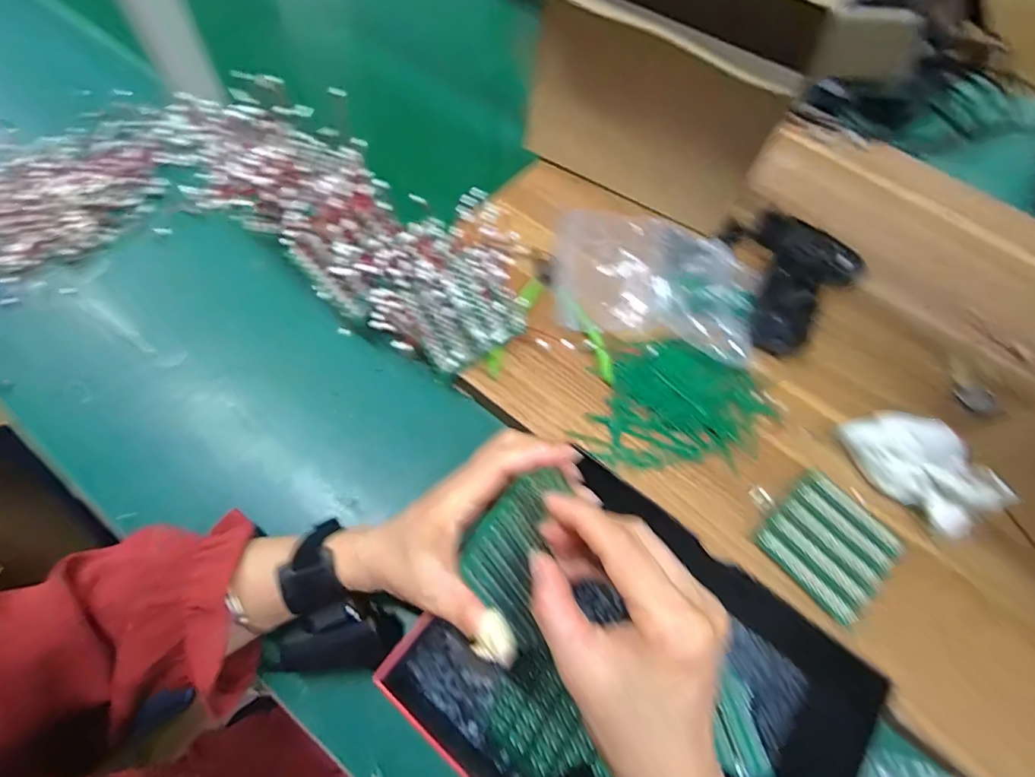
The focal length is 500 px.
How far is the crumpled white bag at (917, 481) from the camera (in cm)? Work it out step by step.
Opposite edges: (855, 418), (968, 534)
Actual size ≈ 12.7 cm
Size in the image = √((968 - 855)² + (534 - 418)²) = 162 px
Depth = focal length · actual size / size in the image = 500 · 12.7 / 162 = 39.2 cm
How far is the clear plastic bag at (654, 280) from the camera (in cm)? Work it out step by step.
Opposite edges: (550, 262), (753, 307)
Actual size ≈ 19.1 cm
Size in the image = √((753 - 550)² + (307 - 262)²) = 208 px
Depth = focal length · actual size / size in the image = 500 · 19.1 / 208 = 45.9 cm
